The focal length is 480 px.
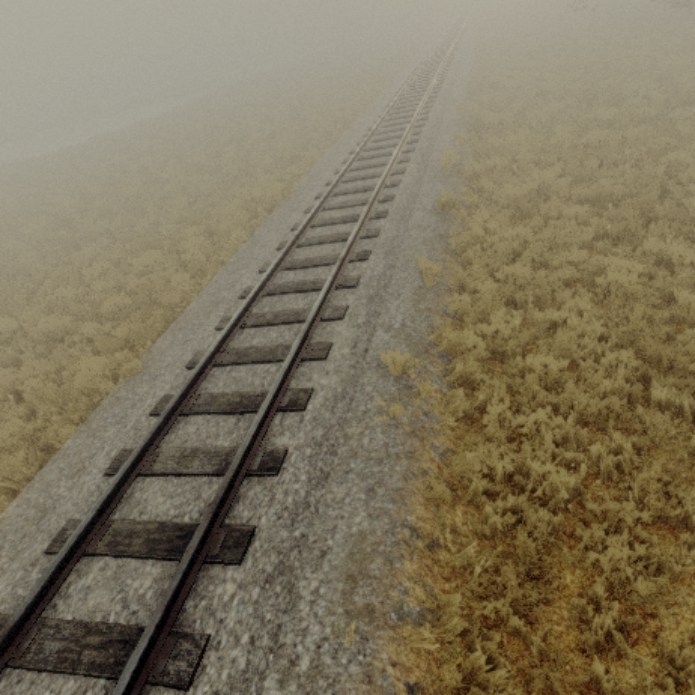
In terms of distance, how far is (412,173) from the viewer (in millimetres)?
13818

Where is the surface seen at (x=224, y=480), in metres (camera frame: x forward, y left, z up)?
(5.67, 1.38, -1.51)

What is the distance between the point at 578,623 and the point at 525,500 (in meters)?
1.20

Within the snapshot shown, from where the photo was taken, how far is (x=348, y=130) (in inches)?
847

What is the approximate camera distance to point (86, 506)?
6.29 meters

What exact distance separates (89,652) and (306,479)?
8.12 feet

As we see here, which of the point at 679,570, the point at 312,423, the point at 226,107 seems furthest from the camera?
the point at 226,107

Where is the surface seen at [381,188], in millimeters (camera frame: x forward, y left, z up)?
(13078, -961, 4361)

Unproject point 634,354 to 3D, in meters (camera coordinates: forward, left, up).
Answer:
(6.18, -3.87, -0.09)

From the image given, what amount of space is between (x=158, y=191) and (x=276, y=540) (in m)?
19.6

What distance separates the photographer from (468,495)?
5.47 m

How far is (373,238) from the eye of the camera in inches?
422

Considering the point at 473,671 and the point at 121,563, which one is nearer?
the point at 473,671

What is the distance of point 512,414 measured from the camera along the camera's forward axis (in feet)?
21.3

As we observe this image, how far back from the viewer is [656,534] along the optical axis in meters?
4.71

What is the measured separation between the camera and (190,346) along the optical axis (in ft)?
29.4

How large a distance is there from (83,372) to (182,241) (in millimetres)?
6101

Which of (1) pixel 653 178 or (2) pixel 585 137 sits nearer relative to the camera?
(1) pixel 653 178

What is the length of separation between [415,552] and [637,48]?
25610mm

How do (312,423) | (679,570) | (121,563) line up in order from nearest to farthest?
(679,570) → (121,563) → (312,423)

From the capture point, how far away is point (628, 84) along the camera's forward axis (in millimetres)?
16564

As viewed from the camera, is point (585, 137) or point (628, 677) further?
point (585, 137)
